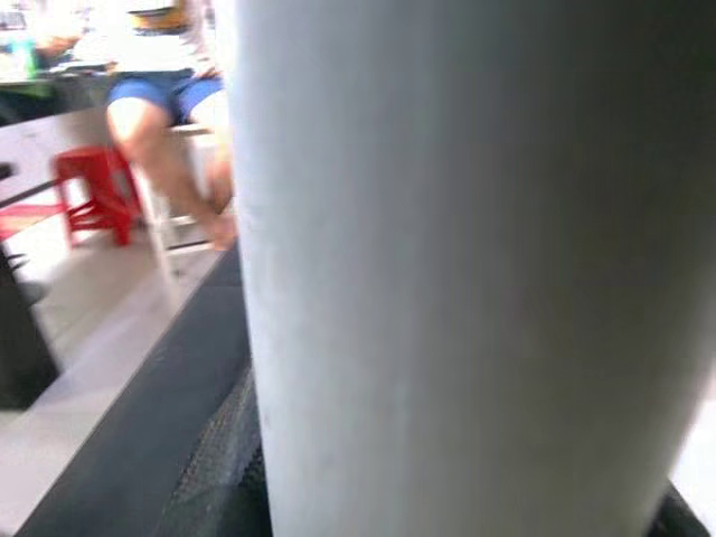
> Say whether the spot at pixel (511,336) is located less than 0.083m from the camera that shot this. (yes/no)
yes
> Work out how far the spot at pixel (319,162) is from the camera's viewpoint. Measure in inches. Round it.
2in
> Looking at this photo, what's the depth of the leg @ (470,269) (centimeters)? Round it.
5cm
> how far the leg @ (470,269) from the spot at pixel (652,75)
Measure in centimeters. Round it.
2cm
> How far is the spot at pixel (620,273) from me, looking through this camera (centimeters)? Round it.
5cm
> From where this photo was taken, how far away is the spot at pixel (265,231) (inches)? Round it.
2in
